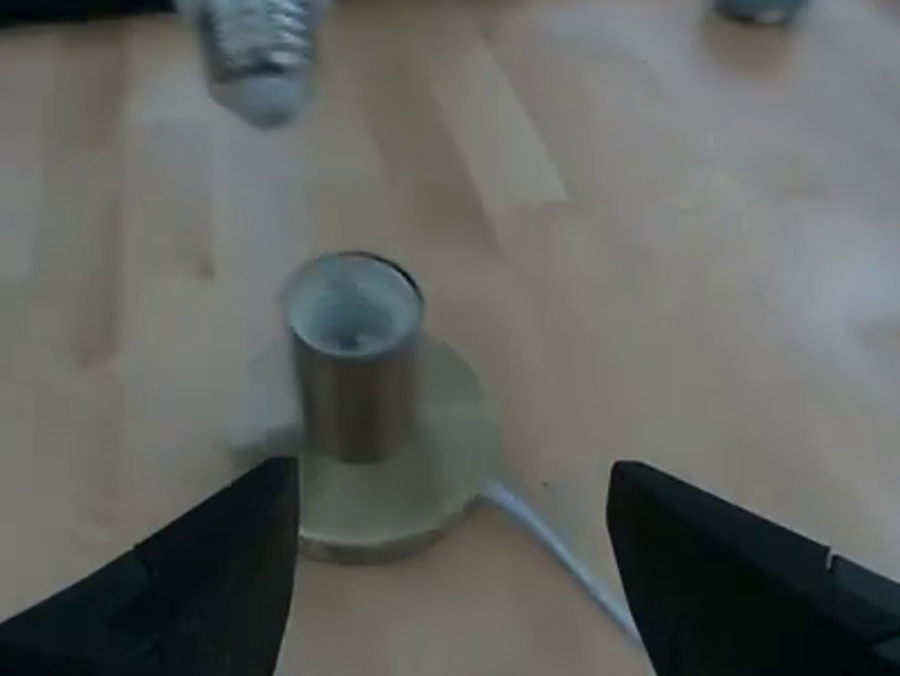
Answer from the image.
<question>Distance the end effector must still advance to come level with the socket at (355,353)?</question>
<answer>Around 3.9 in</answer>
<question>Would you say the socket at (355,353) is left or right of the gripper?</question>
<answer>Left</answer>
